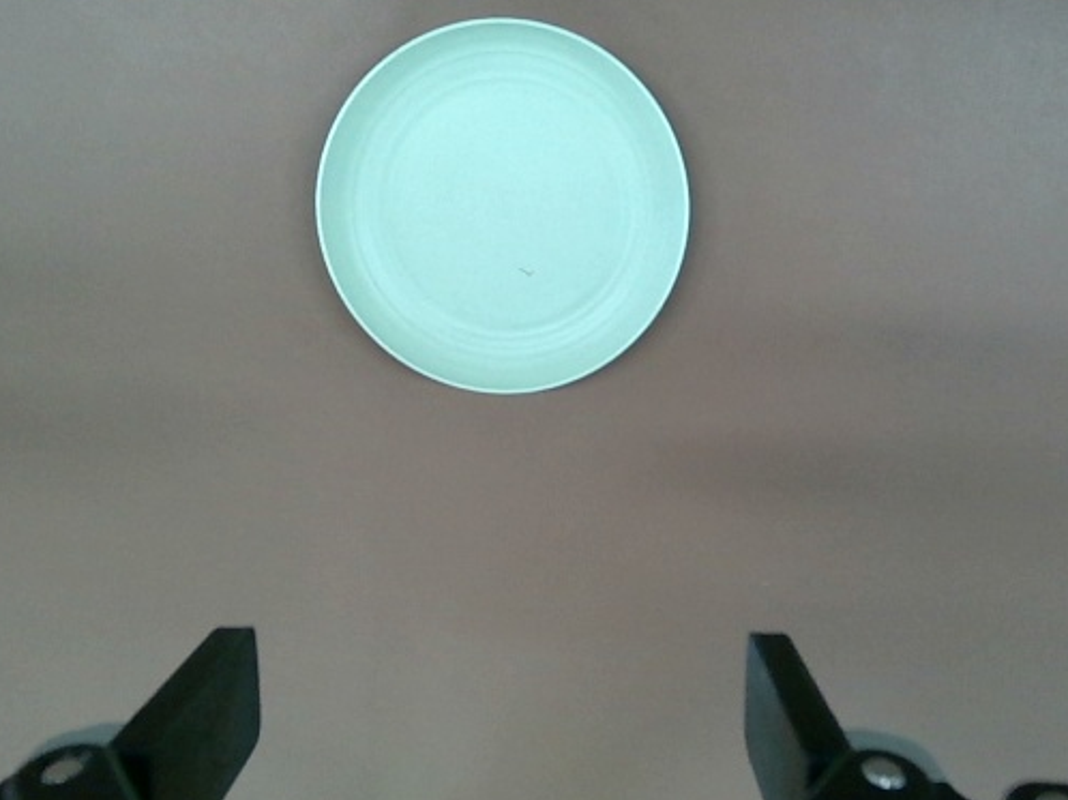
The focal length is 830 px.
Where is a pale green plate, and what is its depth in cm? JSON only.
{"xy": [505, 185], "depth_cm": 51.9}
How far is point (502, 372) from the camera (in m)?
0.54
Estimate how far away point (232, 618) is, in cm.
59.0
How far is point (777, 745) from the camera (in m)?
0.13
